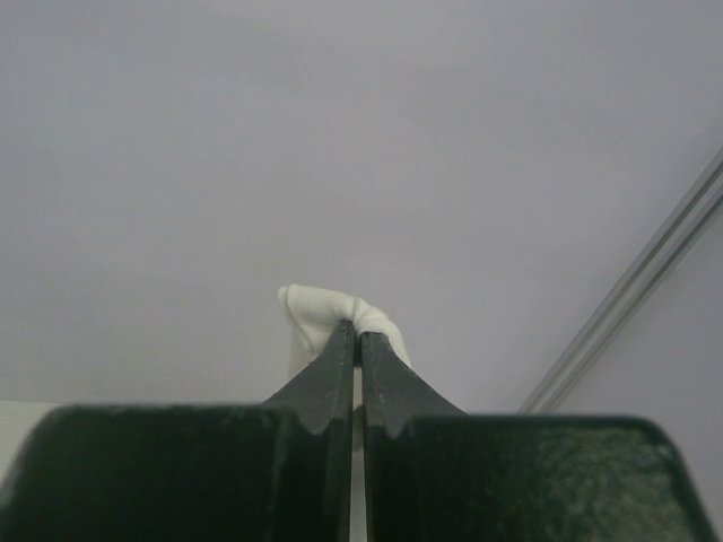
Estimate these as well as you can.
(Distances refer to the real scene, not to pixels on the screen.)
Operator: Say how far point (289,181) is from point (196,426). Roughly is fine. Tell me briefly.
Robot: The Euclidean distance from point (289,181) to point (196,426) measures 45 centimetres.
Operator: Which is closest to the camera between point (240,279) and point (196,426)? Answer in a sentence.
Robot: Comparing point (240,279) with point (196,426), the nearer to the camera is point (196,426).
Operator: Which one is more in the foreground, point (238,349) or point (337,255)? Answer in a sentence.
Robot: Looking at point (238,349) and point (337,255), what sits nearer the lens is point (337,255).
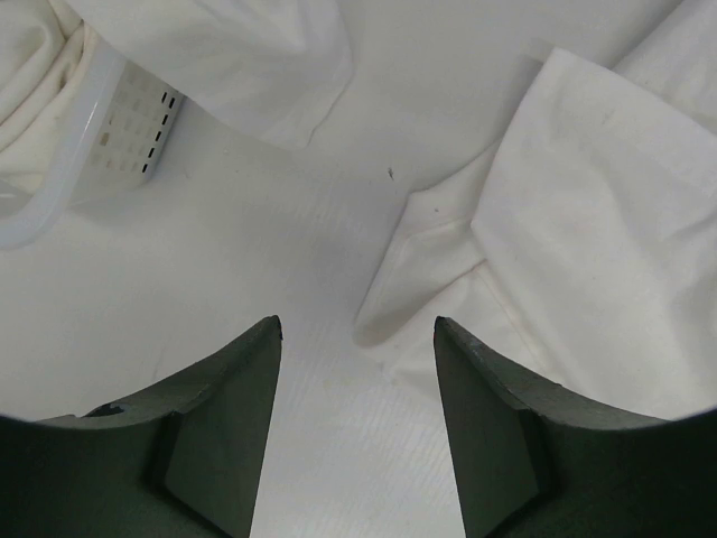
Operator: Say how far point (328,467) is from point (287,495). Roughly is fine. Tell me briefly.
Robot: The Euclidean distance from point (328,467) to point (287,495) measures 3 centimetres.
